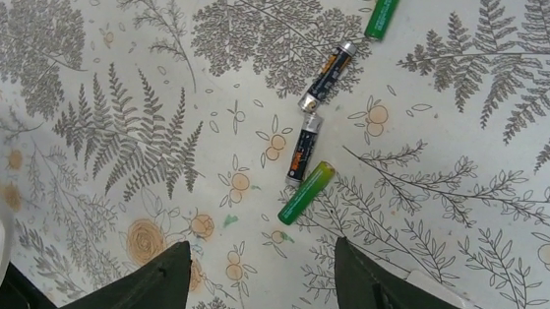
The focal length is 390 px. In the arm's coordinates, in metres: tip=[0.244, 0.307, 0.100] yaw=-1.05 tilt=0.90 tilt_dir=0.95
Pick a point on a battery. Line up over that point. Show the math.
Battery: pixel (342, 53)
Going straight down, the gripper lands at: (332, 223)
Error right in the picture ≈ 0.008 m
Error up in the picture ≈ 0.092 m
Picture right, in the arm's axes = (cos(yaw), sin(yaw)) = (cos(-1.05), sin(-1.05)) = (0.498, -0.867)
Picture up, in the arm's axes = (-sin(yaw), cos(yaw)) = (0.867, 0.498)
Move = error right · picture right + error up · picture up = 0.008 · (0.498, -0.867) + 0.092 · (0.867, 0.498) = (0.084, 0.039) m
Target = tip + move = (0.244, 0.307) + (0.084, 0.039) = (0.328, 0.346) m
Length of the move = √(0.084² + 0.039²) = 0.093 m
Lined up already (within 0.02 m)? 0.093 ≥ 0.02, so no
